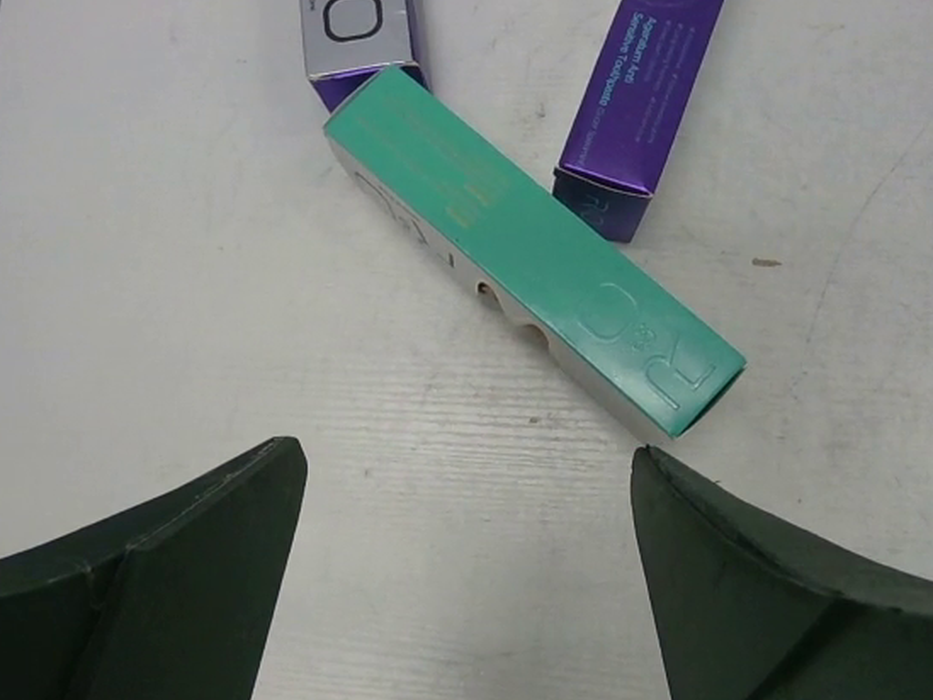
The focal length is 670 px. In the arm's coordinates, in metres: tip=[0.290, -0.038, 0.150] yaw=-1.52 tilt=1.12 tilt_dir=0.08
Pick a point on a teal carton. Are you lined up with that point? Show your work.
Teal carton: at (636, 349)
Where the gripper would land, going straight down: (497, 496)
Offset right in the image ~ 0.052 m
Offset up in the image ~ 0.049 m
Image right, in the arm's axes = (cos(yaw), sin(yaw)) = (cos(-1.52), sin(-1.52)) = (0.051, -0.999)
Image up, in the arm's axes = (-sin(yaw), cos(yaw)) = (0.999, 0.051)
Move = offset right * image right + offset up * image up = 0.052 * (0.051, -0.999) + 0.049 * (0.999, 0.051) = (0.052, -0.049) m
New position = tip + move = (0.290, -0.038) + (0.052, -0.049) = (0.342, -0.087) m
Length of the move = sqrt(0.052**2 + (-0.049)**2) = 0.071 m
Lined up (within 0.02 m)? 0.071 >= 0.02, so no
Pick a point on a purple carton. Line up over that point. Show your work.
Purple carton: at (633, 107)
Where the gripper would land, going straight down: (497, 496)
Offset right in the image ~ 0.054 m
Offset up in the image ~ 0.145 m
Image right, in the arm's axes = (cos(yaw), sin(yaw)) = (cos(-1.52), sin(-1.52)) = (0.051, -0.999)
Image up, in the arm's axes = (-sin(yaw), cos(yaw)) = (0.999, 0.051)
Move = offset right * image right + offset up * image up = 0.054 * (0.051, -0.999) + 0.145 * (0.999, 0.051) = (0.148, -0.047) m
New position = tip + move = (0.290, -0.038) + (0.148, -0.047) = (0.438, -0.085) m
Length of the move = sqrt(0.148**2 + (-0.047)**2) = 0.155 m
Already lined up (within 0.02 m)? 0.155 >= 0.02, so no
